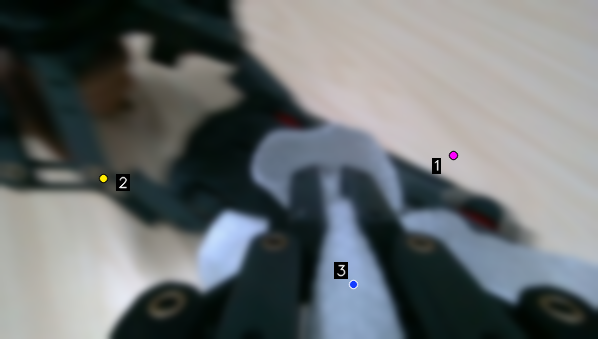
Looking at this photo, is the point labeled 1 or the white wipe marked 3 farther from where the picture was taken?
The point labeled 1.
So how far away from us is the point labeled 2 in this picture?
Around 11.0 centimetres.
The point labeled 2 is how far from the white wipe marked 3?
Around 9.5 centimetres.
